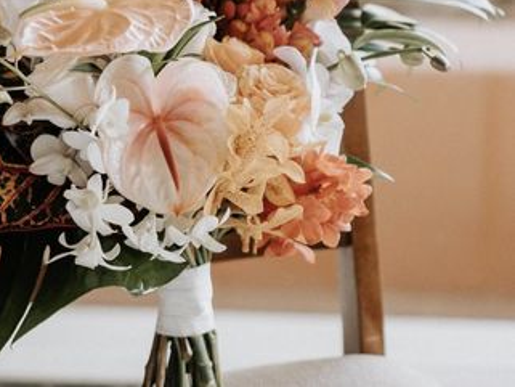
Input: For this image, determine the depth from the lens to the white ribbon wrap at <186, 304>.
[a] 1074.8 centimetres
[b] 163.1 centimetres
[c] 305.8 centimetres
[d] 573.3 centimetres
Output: [b] 163.1 centimetres
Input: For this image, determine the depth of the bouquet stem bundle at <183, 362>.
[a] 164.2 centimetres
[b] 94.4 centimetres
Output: [a] 164.2 centimetres
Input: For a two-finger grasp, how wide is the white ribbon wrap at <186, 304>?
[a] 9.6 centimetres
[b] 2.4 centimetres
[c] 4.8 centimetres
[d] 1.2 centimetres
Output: [c] 4.8 centimetres
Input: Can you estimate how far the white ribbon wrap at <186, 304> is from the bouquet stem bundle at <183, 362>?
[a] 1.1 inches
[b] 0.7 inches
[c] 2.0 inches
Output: [c] 2.0 inches
